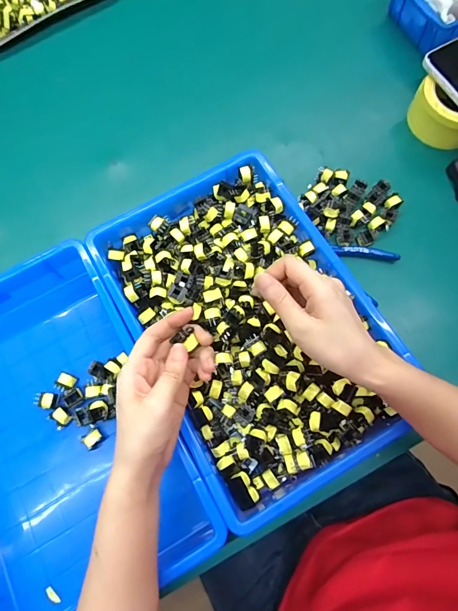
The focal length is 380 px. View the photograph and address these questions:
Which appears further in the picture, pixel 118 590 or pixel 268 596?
pixel 268 596

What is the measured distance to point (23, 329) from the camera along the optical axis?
47.6 centimetres

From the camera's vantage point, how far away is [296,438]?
379mm

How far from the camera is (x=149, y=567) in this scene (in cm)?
31.3

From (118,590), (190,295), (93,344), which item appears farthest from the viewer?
(93,344)

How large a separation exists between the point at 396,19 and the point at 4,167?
2.247 ft

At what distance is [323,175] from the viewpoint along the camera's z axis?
51.3 centimetres

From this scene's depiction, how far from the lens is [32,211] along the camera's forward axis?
69.5 centimetres

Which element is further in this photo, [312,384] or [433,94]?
[433,94]

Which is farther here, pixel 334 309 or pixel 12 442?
pixel 12 442

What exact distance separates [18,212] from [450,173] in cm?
69.4

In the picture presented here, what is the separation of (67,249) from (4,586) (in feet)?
1.20

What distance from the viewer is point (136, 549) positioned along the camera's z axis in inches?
11.88

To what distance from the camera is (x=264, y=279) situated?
1.051 feet

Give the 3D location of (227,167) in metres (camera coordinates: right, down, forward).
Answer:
(-0.002, -0.172, 0.474)

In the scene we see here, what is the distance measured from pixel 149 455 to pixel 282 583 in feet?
1.10

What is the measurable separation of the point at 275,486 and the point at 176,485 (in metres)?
0.11

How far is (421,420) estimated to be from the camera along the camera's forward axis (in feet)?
1.12

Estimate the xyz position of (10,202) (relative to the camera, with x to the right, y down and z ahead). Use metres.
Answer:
(-0.384, -0.180, 0.668)

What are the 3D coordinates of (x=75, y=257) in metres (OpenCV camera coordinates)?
(-0.190, -0.058, 0.468)

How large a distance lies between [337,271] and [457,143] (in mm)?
262

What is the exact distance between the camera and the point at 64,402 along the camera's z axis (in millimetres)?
433

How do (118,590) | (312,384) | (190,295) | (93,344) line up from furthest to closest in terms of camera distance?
(93,344)
(190,295)
(312,384)
(118,590)
